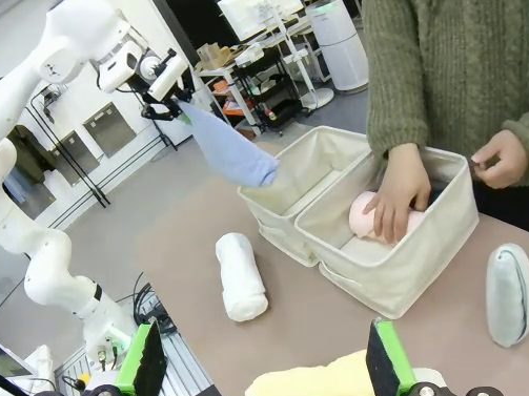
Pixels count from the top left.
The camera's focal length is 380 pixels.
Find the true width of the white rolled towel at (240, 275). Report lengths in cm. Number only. 7.8
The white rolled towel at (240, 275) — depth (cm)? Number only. 76.3
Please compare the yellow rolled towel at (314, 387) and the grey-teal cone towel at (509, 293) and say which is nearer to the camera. grey-teal cone towel
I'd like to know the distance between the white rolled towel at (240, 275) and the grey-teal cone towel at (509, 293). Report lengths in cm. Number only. 50.3
